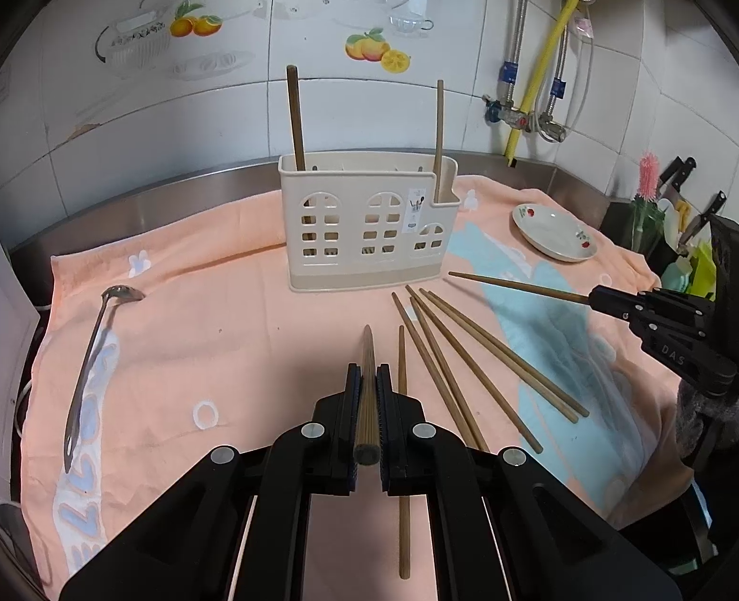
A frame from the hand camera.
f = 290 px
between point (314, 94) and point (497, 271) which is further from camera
Point (497, 271), by depth.

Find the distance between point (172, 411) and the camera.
Maybe 20.4 cm.

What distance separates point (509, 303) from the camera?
It's 35.2 cm away.

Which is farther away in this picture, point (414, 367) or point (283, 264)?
Point (283, 264).

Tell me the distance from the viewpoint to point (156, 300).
Approximately 28.7 cm.

